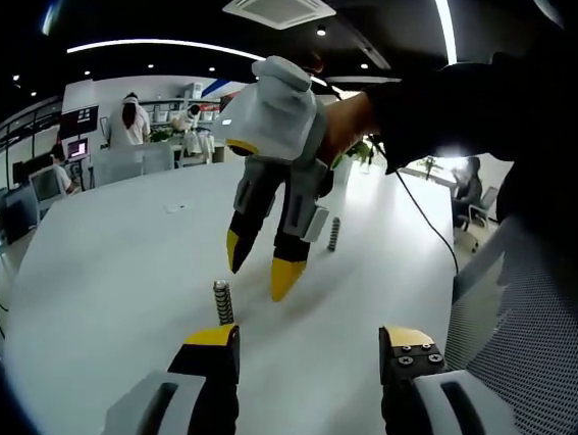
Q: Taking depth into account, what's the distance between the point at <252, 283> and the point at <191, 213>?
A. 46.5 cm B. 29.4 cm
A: B. 29.4 cm
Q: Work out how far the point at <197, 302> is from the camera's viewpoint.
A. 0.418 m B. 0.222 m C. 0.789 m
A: B. 0.222 m
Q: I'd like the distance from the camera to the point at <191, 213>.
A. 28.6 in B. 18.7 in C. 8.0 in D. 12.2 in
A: B. 18.7 in
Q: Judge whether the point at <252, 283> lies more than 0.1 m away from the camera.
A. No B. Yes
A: B. Yes
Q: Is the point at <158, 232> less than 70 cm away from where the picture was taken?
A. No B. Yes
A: B. Yes
